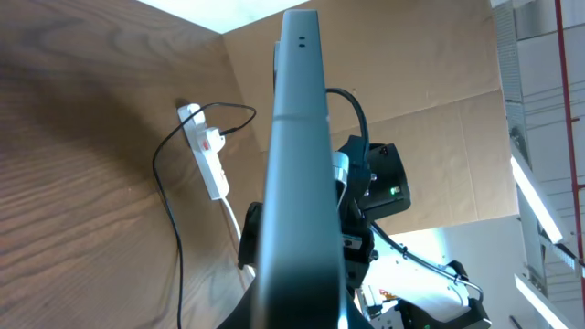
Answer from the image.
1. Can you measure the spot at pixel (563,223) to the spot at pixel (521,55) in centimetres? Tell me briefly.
175.3 centimeters or so.
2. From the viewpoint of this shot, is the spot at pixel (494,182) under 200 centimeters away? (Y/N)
Y
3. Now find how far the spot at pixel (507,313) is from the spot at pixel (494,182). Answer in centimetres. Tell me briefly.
About 401.4 centimeters, straight-line.
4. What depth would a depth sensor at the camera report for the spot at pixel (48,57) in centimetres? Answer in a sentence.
Its depth is about 35.0 centimeters.
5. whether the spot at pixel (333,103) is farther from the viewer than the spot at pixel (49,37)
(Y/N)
Y
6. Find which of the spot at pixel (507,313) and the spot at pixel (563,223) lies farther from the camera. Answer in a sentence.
The spot at pixel (507,313) is farther.
